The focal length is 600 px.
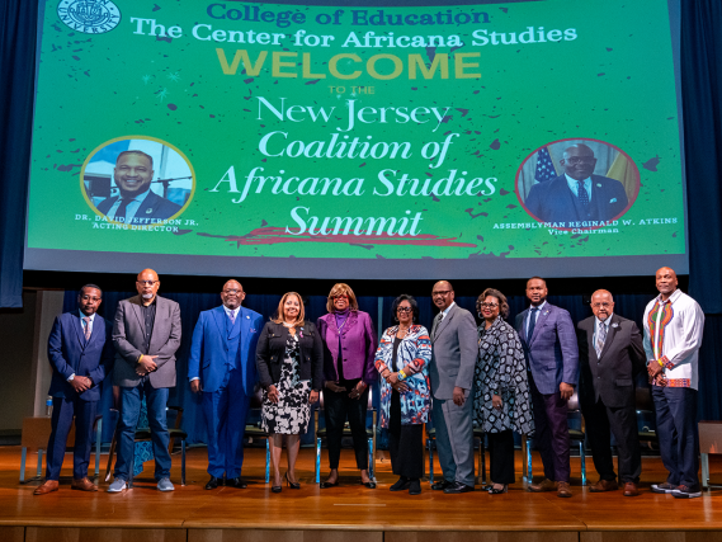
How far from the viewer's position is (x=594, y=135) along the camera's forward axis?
569cm

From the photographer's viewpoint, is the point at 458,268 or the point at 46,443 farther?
the point at 458,268

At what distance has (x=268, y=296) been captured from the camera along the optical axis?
7.43m

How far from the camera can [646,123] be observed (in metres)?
5.66

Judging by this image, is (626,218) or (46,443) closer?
(46,443)

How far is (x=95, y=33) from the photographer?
5738 mm

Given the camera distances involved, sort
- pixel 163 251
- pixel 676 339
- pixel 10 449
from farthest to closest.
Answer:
1. pixel 10 449
2. pixel 163 251
3. pixel 676 339

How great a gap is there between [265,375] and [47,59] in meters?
3.88

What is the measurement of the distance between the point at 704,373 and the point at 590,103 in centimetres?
325

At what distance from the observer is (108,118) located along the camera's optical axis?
561 cm

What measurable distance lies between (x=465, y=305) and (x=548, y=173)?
212 cm

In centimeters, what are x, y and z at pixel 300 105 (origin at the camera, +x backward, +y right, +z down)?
(-585, -59, -161)

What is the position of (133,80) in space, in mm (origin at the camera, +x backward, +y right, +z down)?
(-5704, -2158, -1808)

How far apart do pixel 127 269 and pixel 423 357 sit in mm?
2982

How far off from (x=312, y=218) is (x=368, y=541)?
3.36 m

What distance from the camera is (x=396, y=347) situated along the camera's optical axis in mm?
4052

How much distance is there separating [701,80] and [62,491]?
6.51 m

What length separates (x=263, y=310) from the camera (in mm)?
7379

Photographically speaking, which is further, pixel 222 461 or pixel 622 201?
pixel 622 201

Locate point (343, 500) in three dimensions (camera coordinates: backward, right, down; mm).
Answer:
(-3599, -107, 1375)

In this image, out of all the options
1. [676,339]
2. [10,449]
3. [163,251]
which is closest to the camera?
[676,339]

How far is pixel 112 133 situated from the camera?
561 cm

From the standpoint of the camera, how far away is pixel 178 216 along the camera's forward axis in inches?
219
